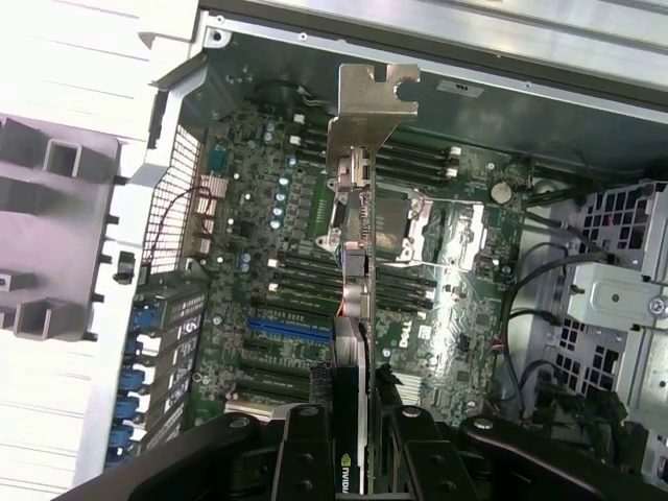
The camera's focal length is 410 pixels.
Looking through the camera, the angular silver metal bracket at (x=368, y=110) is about 13.0 centimeters away.
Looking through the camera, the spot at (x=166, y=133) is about 25.4 centimeters away.
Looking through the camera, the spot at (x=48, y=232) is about 40.1 centimeters away.
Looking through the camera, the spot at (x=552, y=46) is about 40.8 centimeters away.
